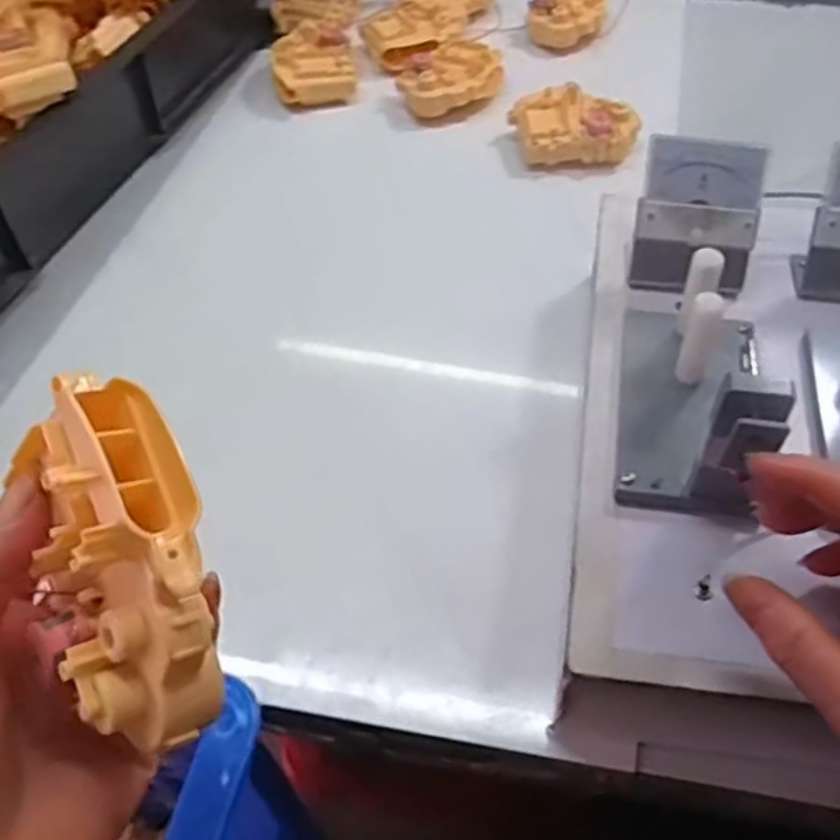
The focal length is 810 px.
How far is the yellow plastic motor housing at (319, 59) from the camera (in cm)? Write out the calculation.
Endpoints: (269, 65), (357, 65)
Real size: about 7.9 cm
Size in pixels = 357 - 269 = 88 px
Depth = focal length * real size / size in pixels = 810 * 7.9 / 88 = 72.7 cm
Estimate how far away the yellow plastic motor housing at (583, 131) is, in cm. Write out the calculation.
Endpoints: (508, 124), (641, 120)
Real size: about 10.9 cm
Size in pixels = sqrt((641 - 508)^2 + (124 - 120)^2) = 133 px
Depth = focal length * real size / size in pixels = 810 * 10.9 / 133 = 66.4 cm
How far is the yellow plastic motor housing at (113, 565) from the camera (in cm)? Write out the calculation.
Endpoints: (65, 376), (175, 750)
Real size: about 10.6 cm
Size in pixels = sqrt((175 - 65)^2 + (750 - 376)^2) = 390 px
Depth = focal length * real size / size in pixels = 810 * 10.6 / 390 = 22.0 cm
